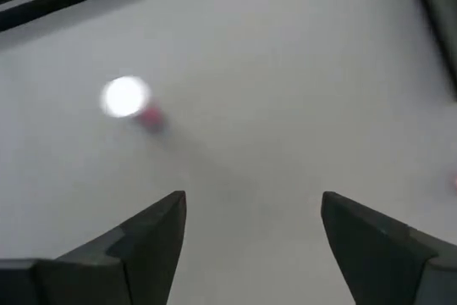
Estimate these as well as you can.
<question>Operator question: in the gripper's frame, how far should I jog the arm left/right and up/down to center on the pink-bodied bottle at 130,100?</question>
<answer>2.8 in to the left, then 1.2 in up</answer>
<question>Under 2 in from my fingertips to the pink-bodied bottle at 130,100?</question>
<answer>Nope</answer>
